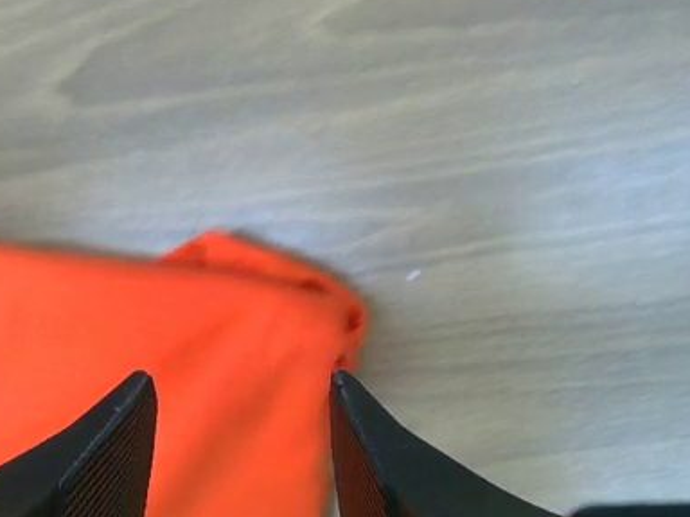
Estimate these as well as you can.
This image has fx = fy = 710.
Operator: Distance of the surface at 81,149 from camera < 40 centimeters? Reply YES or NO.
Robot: YES.
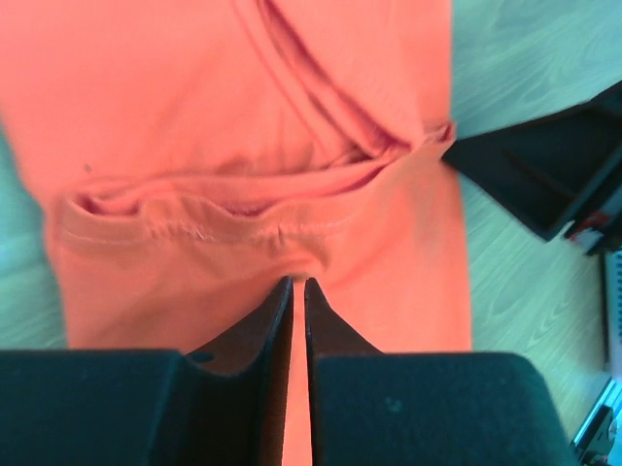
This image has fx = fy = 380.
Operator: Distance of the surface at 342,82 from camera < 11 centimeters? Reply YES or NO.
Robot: NO.
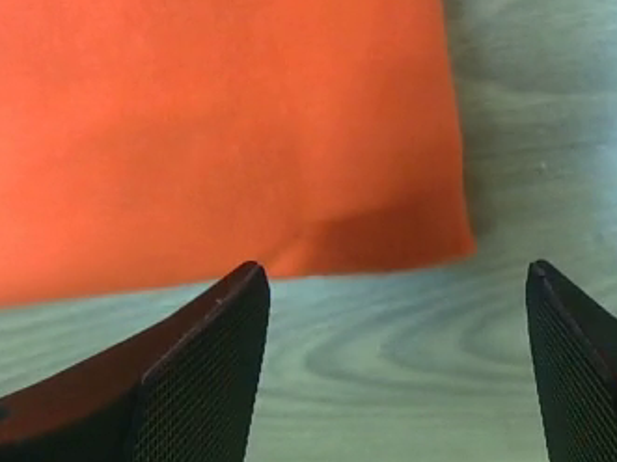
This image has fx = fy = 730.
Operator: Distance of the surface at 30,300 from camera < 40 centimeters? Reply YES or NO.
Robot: YES.
